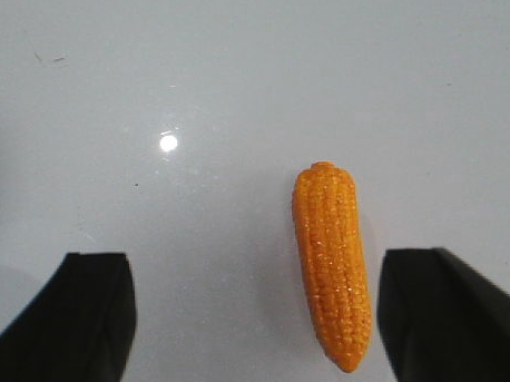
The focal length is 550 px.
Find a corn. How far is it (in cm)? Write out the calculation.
Location: (325, 212)
Opposite edges: (319, 163), (346, 371)
Size in pixels = sqrt((346 - 319)**2 + (371 - 163)**2) = 210 px
Actual size ~ 13.7 cm
Depth = focal length * actual size / size in pixels = 550 * 13.7 / 210 = 35.9 cm
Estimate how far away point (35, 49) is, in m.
0.531
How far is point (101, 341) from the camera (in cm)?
9.1
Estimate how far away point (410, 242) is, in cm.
39.9
